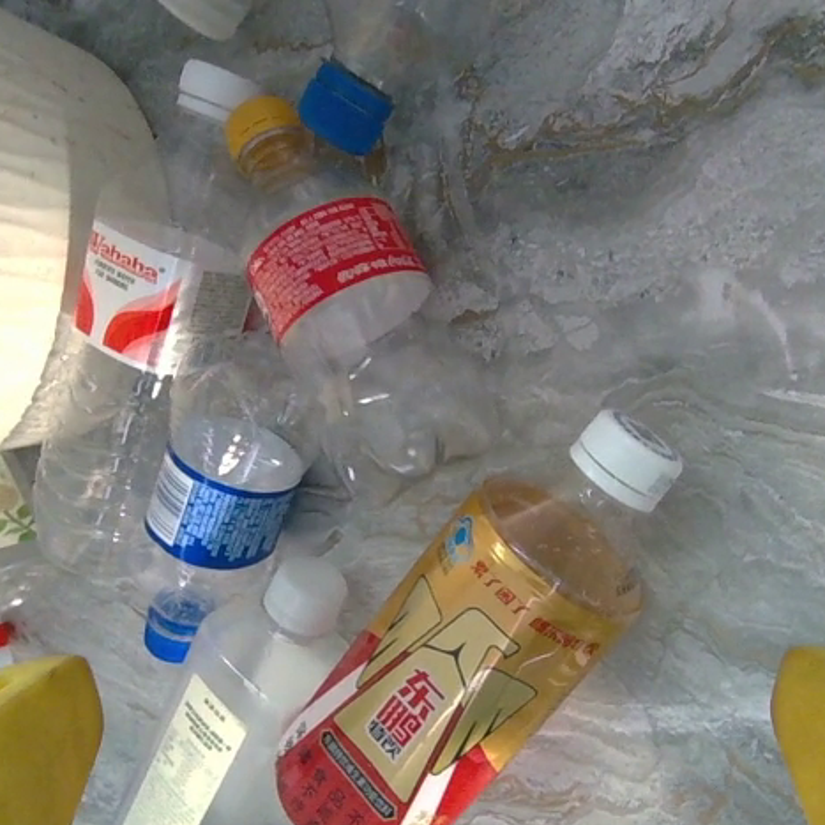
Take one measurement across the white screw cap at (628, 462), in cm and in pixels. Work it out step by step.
Physical size ≈ 3.0 cm
Endpoints: (584, 429), (666, 490)
Size in pixels = √((666 − 584)² + (490 − 429)²) = 102 px
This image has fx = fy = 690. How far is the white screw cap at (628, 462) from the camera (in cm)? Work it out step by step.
Distance from the camera = focal length × physical size ÷ size in pixels = 690 × 3.0 ÷ 102 = 20.3 cm
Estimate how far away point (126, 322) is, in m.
0.275
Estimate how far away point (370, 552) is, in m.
0.301
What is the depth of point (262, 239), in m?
0.237
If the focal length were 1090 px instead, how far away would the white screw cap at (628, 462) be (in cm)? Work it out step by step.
Distance from the camera = focal length × physical size ÷ size in pixels = 1090 × 3.0 ÷ 102 = 32.1 cm
